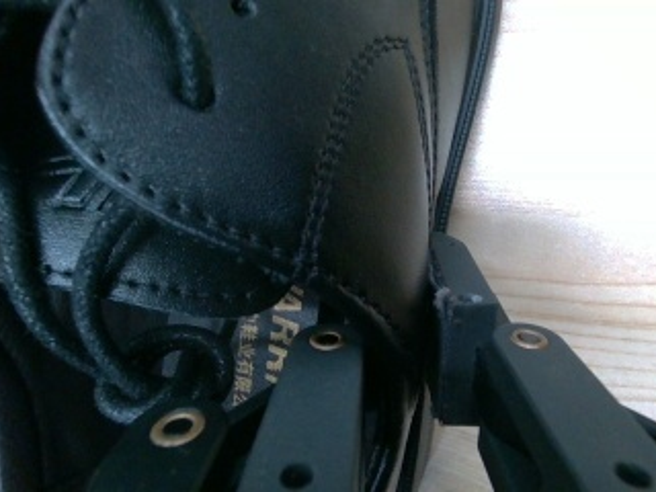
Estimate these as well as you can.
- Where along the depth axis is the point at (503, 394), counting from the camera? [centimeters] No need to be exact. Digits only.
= 7
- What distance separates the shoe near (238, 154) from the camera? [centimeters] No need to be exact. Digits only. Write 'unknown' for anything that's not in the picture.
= 6
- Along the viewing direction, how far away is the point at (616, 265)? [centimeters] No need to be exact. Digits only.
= 12
